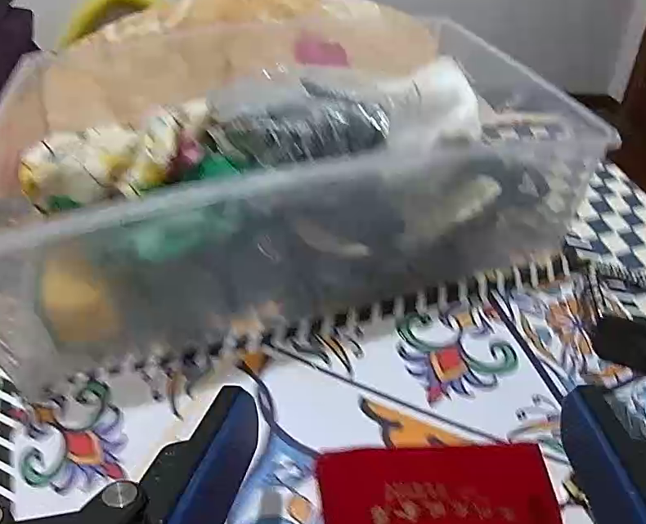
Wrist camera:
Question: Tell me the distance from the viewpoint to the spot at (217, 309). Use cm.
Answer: 17.8 cm

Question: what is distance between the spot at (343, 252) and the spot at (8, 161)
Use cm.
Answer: 14.4 cm

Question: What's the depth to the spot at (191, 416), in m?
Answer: 0.169 m

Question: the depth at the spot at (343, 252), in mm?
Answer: 179 mm

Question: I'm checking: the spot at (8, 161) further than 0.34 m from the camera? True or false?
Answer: false

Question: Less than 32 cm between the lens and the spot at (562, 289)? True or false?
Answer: true

